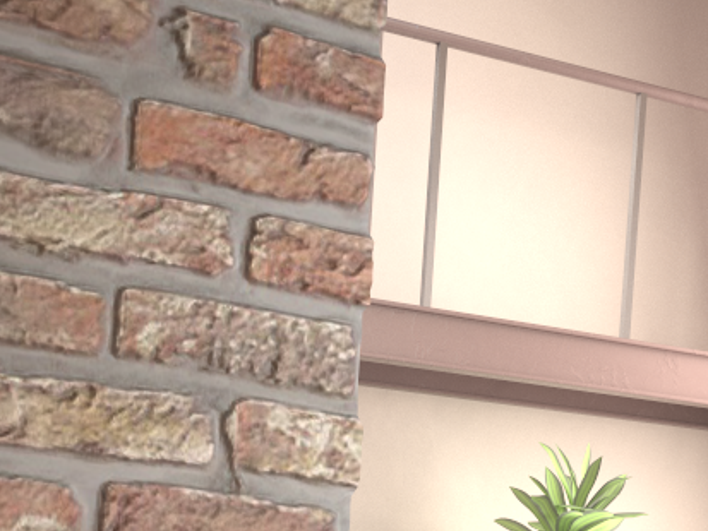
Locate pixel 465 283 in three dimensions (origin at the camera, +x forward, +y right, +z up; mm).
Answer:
(6713, 469, -82)

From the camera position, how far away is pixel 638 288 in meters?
7.11

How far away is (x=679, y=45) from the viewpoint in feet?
24.2

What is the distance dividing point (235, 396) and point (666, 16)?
6.31 metres

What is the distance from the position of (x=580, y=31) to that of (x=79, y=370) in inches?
239

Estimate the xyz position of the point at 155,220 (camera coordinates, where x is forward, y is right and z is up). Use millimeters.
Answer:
(1339, -164, 34)

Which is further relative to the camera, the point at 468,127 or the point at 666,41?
the point at 666,41

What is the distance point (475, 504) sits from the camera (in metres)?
6.47

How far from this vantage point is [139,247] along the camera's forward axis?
1.33 meters

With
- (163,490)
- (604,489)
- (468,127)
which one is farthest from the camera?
(468,127)

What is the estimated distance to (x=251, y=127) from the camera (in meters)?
1.39

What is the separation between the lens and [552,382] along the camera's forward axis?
5848 millimetres

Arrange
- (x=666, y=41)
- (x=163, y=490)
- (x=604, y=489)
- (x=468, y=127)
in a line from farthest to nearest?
(x=666, y=41)
(x=468, y=127)
(x=604, y=489)
(x=163, y=490)

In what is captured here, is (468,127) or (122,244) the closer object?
(122,244)

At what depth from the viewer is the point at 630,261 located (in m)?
6.11

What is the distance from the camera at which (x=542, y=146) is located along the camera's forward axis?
698 centimetres

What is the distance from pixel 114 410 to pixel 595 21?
6129mm

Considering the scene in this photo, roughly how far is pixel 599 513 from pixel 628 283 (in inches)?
35.7

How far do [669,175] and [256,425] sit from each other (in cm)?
612

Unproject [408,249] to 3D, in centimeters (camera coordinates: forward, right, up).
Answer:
(662, 23, 6)

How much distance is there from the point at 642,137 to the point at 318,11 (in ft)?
16.1

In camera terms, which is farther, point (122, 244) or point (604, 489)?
point (604, 489)

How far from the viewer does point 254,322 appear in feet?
4.47
